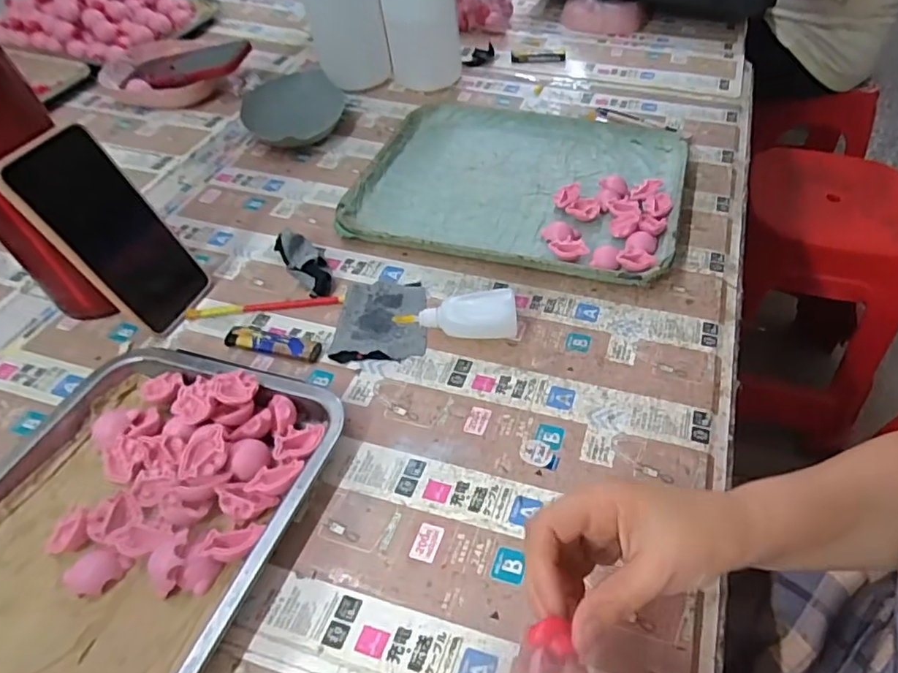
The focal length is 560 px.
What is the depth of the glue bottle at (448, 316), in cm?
47.8
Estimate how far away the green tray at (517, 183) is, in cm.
61.6
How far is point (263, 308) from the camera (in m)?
0.507
